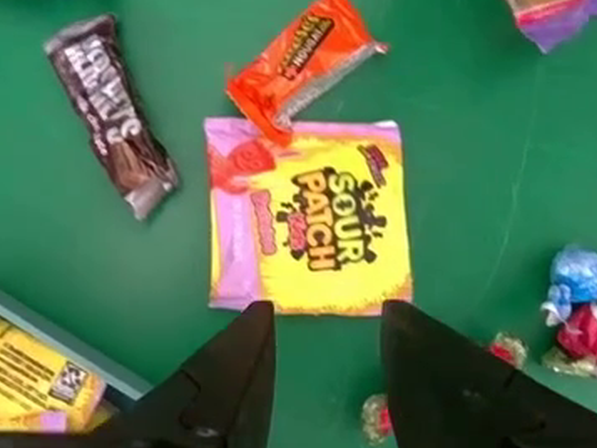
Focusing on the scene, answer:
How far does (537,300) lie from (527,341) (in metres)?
0.018

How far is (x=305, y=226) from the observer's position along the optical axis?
0.681 ft

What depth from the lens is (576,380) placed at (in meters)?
0.228

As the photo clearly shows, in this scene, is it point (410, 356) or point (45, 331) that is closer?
point (410, 356)

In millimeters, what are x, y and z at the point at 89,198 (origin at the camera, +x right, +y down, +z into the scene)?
(-84, -10, 212)

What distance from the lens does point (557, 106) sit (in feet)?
0.787

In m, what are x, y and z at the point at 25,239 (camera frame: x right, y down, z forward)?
(-0.108, 0.006, 0.207)

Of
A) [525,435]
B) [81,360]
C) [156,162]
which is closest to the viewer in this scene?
[525,435]

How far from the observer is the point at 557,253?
0.765 feet

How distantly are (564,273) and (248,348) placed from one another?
0.571 ft

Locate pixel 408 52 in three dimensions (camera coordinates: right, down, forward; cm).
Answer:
(4.6, -7.3, 23.5)

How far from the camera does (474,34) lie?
23.9cm

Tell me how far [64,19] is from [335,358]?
17.8 centimetres

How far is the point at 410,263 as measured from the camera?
22.5cm

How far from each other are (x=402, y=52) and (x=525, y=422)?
0.650 ft

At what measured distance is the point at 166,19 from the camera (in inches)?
8.80

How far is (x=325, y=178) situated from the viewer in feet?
0.694

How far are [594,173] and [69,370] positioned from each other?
225 millimetres

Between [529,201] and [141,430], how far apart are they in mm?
213

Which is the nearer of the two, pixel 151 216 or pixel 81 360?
pixel 81 360

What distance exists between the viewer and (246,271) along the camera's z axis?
0.671 ft

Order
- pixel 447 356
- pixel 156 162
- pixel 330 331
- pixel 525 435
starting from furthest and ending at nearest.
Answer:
pixel 330 331
pixel 156 162
pixel 447 356
pixel 525 435
